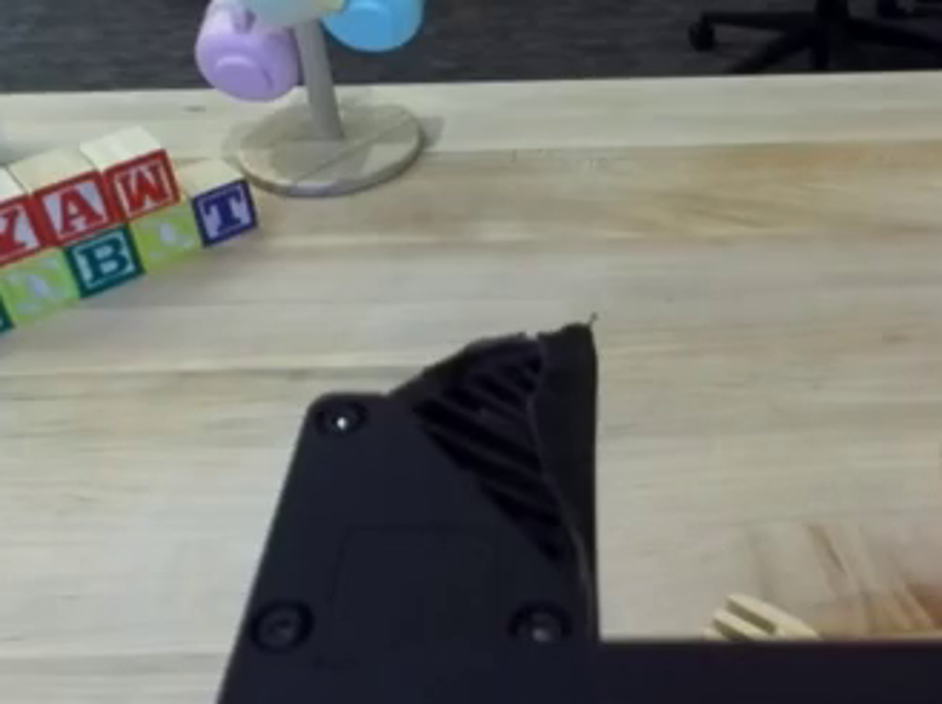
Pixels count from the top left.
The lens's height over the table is 29.5 centimetres.
